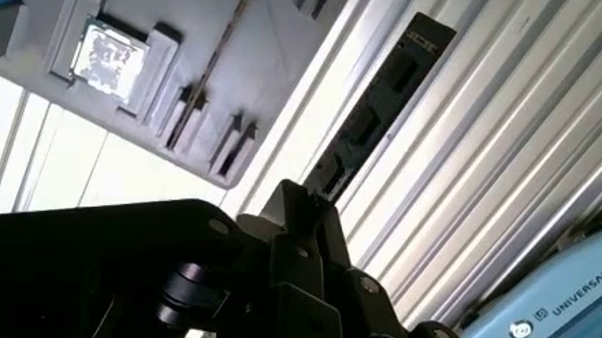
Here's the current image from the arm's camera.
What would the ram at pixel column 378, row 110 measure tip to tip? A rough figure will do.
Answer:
close to 5 cm
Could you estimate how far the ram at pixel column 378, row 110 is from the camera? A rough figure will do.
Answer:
Roughly 14 cm from the viewpoint.
